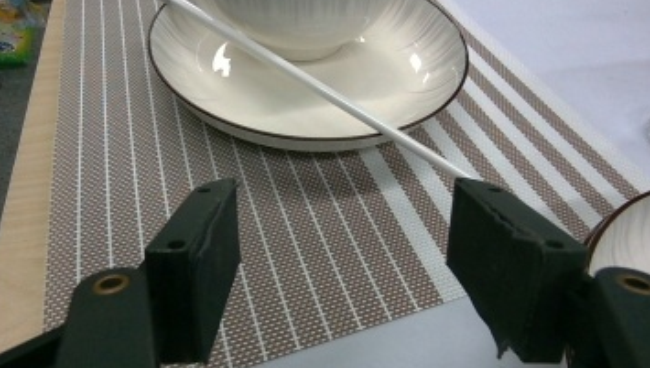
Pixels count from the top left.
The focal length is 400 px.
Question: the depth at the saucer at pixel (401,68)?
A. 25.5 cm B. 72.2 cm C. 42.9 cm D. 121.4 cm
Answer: A

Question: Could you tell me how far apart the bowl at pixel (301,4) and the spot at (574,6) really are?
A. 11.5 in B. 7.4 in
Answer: A

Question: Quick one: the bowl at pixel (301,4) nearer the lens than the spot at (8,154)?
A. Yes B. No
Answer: A

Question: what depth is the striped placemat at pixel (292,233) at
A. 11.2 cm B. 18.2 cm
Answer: B

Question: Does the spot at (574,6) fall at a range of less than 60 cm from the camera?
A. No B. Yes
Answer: B

